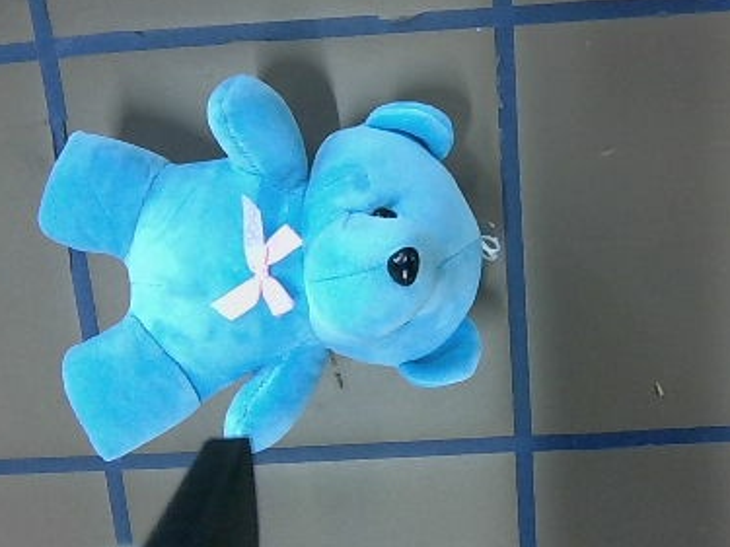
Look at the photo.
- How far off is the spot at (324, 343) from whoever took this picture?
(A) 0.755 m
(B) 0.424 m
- B
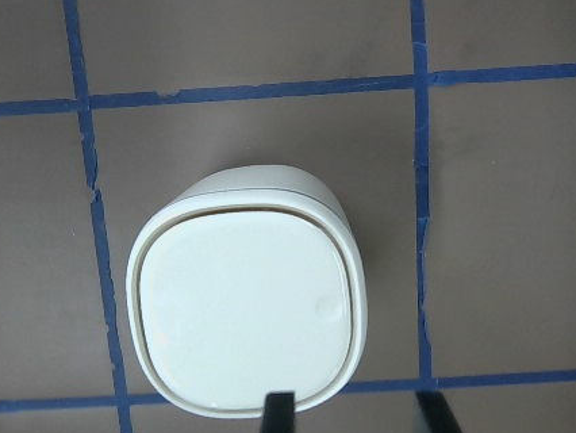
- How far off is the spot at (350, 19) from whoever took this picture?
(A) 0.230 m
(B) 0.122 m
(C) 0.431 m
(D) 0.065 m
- C
